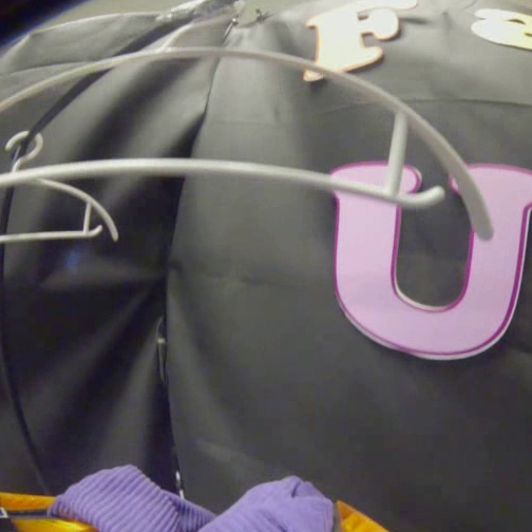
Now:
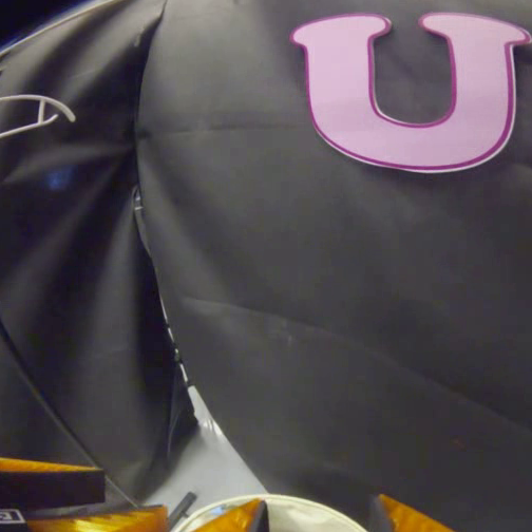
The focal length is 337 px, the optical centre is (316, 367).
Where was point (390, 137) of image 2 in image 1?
[403, 320]
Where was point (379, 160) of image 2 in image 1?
[391, 342]
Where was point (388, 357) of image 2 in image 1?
[384, 511]
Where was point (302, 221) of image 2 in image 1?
[317, 388]
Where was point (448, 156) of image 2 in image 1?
[453, 343]
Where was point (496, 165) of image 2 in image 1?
[494, 351]
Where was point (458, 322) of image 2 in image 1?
[448, 484]
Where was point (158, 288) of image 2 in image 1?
[169, 418]
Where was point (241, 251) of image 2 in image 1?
[256, 405]
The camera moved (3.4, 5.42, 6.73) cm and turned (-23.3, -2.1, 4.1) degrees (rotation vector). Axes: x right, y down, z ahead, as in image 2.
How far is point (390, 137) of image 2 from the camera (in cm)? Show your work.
Same point in image 1: (403, 320)
Lens distortion: too large to triangulate
Estimated depth ≈ 28.8 cm
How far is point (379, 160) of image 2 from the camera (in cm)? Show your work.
Same point in image 1: (391, 342)
Lens distortion: too large to triangulate
Estimated depth ≈ 31.4 cm
